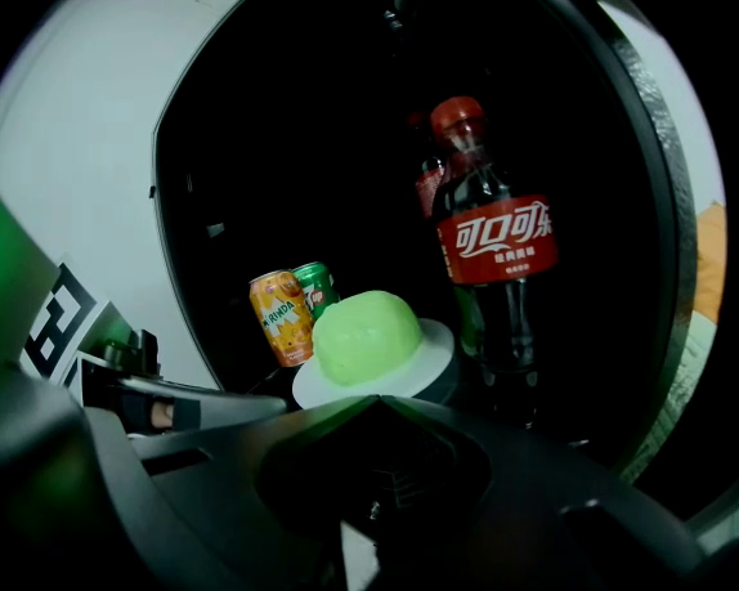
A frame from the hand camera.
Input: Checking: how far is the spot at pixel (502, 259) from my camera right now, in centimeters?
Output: 6.7 cm
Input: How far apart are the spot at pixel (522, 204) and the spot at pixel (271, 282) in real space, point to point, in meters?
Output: 0.219 m
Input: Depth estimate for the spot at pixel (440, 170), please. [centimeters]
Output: 16.4 cm
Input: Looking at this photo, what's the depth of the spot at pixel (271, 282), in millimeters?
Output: 202 mm
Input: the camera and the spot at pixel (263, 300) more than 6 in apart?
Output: Yes
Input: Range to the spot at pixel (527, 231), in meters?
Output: 0.061 m
